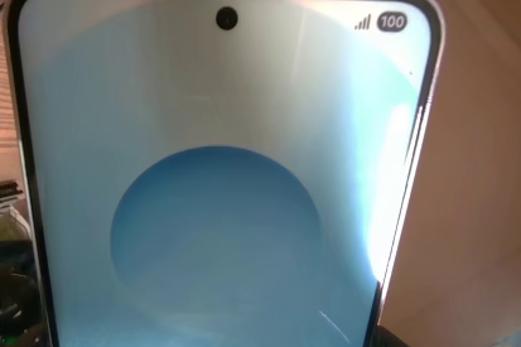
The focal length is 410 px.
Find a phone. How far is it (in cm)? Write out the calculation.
Location: (222, 97)
Edges: (29, 201), (405, 201)
Apparent span = 405 - 29 = 376 px
True span ≈ 6.9 cm
Depth = focal length × true span / apparent span = 410 × 6.9 / 376 = 7.5 cm
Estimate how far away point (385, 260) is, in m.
0.079
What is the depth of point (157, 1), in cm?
6.3
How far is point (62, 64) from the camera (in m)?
0.067
